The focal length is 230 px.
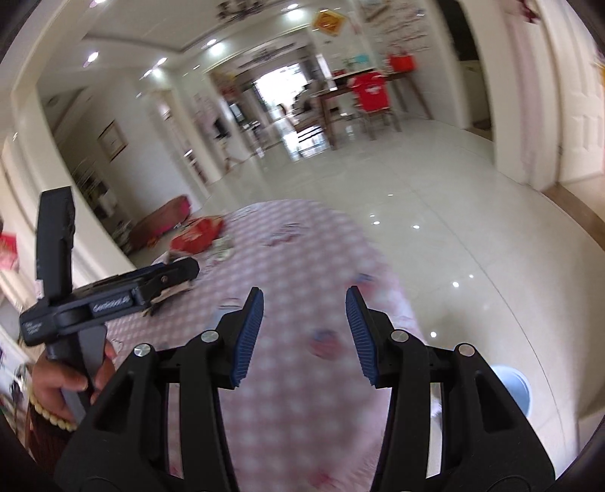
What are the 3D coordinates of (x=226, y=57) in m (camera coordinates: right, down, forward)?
(-1.436, -3.274, 3.246)

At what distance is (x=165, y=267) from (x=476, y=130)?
283.3 cm

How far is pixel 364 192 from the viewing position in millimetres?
1713

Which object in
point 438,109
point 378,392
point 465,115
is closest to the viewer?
point 378,392

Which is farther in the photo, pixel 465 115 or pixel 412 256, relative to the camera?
pixel 465 115

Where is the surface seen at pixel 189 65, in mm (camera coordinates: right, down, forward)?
(-2196, -3223, 3197)

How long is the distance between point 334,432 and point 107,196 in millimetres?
4237

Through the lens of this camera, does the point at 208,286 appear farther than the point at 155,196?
No

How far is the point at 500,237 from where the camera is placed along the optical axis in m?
0.884

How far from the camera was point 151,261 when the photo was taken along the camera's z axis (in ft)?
8.325

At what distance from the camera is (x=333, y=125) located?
392.9 centimetres

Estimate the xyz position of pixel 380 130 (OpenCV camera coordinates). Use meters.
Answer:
(1.003, -1.345, 2.730)

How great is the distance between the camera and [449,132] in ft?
6.611

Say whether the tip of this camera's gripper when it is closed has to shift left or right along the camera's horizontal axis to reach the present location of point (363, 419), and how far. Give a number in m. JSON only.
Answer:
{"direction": "right", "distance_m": 0.040}

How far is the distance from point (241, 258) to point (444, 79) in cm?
277.0

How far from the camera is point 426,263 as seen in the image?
1007 mm

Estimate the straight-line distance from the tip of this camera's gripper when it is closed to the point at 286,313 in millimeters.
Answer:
110

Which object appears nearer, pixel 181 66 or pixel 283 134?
pixel 181 66

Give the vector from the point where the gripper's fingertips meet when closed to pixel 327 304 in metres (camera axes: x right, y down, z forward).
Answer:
(0.021, 0.032, 0.088)

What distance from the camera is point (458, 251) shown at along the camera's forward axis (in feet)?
3.161

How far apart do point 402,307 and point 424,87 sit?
317.9 cm

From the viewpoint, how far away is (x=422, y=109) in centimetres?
258.3

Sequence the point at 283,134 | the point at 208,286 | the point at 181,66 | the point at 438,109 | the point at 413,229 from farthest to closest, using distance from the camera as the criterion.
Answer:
1. the point at 283,134
2. the point at 181,66
3. the point at 438,109
4. the point at 413,229
5. the point at 208,286

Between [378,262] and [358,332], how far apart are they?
0.154m

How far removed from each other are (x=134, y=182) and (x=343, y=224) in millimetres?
3724

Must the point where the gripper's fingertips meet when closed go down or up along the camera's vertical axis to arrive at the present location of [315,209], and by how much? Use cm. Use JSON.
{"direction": "up", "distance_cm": 7.4}

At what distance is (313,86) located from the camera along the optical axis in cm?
438.6
